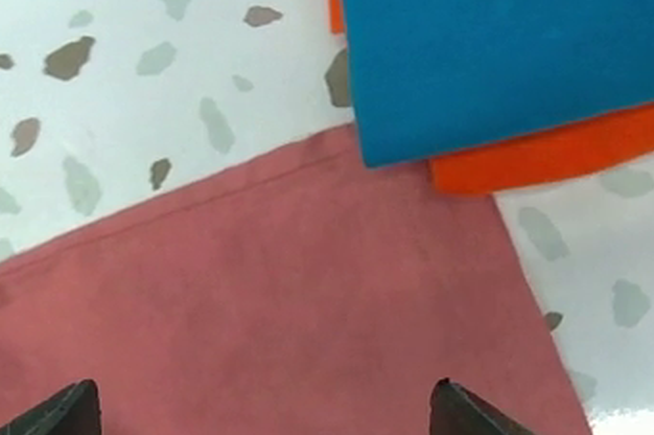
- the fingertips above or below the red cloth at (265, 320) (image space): below
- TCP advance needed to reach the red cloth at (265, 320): 0.07 metres
